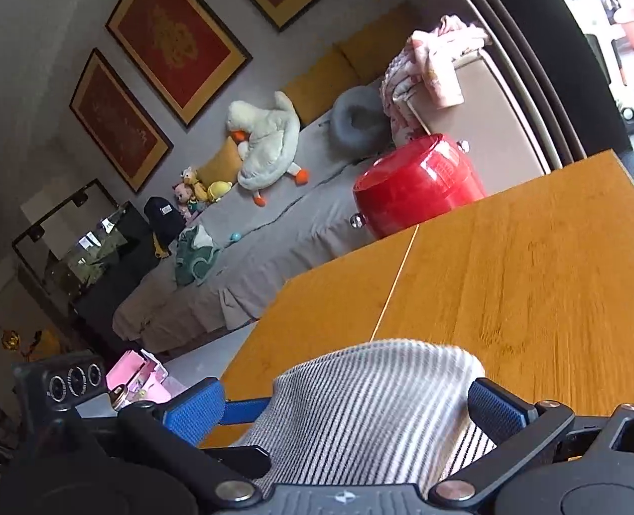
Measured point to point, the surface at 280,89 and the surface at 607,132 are 1.56 m apart.
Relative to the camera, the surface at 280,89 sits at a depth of 1.84 m.
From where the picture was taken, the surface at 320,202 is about 1.41 m away.
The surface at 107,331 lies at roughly 2.36 m from the camera.
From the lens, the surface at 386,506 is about 0.05 m away.
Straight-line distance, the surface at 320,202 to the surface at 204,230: 1.24 m.
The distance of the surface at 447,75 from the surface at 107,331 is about 2.58 m.
